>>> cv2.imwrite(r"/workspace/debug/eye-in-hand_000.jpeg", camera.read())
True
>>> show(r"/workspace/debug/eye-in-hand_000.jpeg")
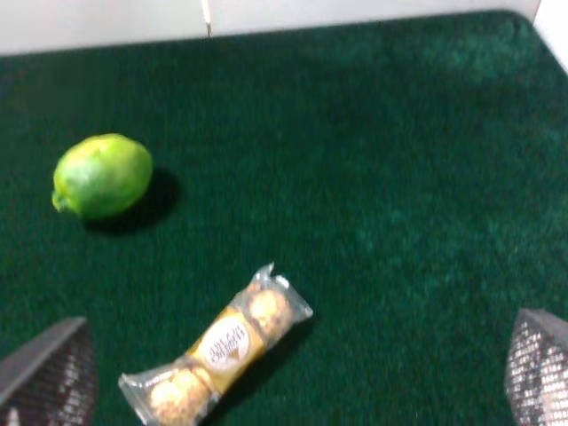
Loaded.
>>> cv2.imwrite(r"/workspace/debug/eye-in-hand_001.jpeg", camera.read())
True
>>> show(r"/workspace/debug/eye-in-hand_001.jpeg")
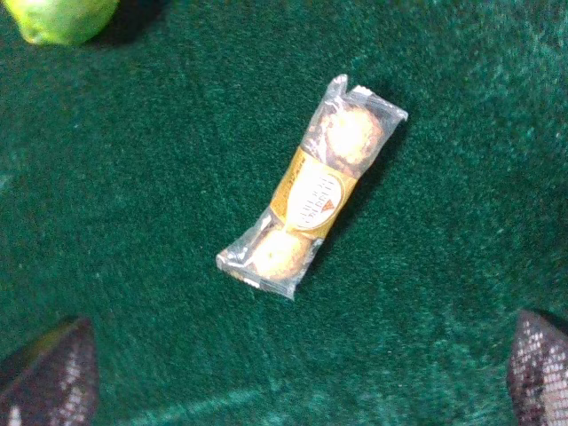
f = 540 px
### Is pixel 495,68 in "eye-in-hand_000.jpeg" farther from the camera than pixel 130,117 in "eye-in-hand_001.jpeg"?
Yes.

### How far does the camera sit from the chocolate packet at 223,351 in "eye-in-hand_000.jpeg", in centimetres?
35.2 cm.

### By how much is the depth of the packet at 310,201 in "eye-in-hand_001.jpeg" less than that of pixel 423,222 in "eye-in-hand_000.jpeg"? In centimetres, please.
16.1 cm.

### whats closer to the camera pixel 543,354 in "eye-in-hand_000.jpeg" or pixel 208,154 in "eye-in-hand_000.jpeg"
Pixel 543,354 in "eye-in-hand_000.jpeg".

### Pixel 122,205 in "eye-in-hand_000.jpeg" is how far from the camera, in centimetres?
45.1 cm.

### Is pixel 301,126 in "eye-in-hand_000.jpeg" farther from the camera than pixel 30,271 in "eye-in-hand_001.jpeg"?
Yes.

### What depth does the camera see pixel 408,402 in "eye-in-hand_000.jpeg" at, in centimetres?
36.4 cm.

